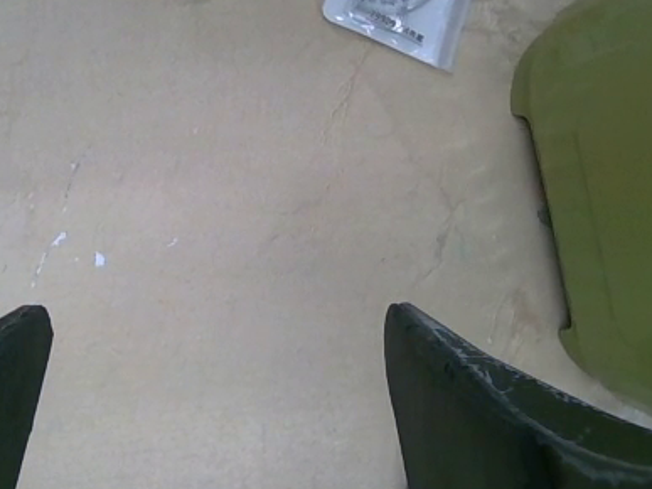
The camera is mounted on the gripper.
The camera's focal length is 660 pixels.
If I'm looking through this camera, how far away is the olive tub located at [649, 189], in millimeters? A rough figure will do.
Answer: ~305 millimeters.
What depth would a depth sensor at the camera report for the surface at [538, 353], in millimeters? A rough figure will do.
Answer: ~405 millimeters.
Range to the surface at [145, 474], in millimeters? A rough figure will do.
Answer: ~326 millimeters.
